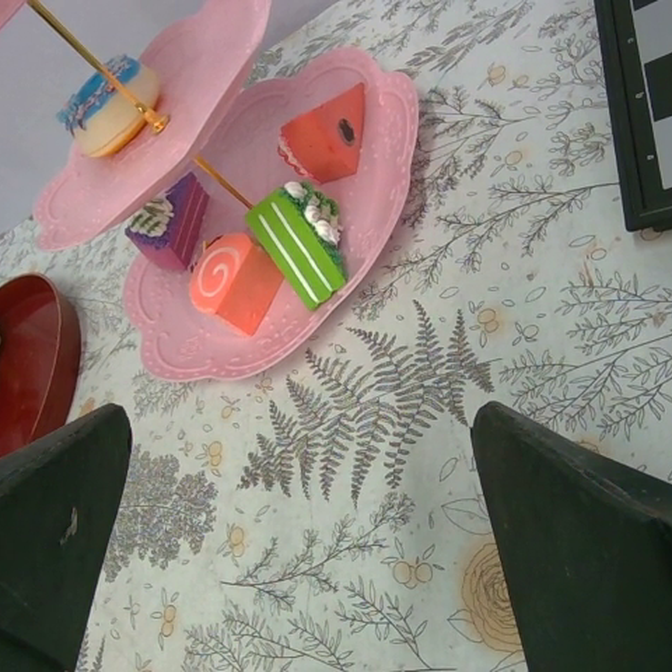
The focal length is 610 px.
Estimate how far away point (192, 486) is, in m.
0.372
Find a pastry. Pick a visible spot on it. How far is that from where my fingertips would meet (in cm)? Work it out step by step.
Where the fingertips would meet: at (300, 417), depth ≈ 14.9 cm
Pastry: at (321, 139), depth ≈ 38.0 cm
Forward = object depth − fingertip depth = 38.0 − 14.9 = 23.1 cm
Right of the fingertips ≈ 1.2 cm
Down from the fingertips ≈ -14.6 cm
Straight-line distance = √(forward² + right² + down²) = √(23.1² + 1.2² + (-14.6)²) = 27.4 cm
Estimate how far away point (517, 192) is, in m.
0.311
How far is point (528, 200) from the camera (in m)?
0.305
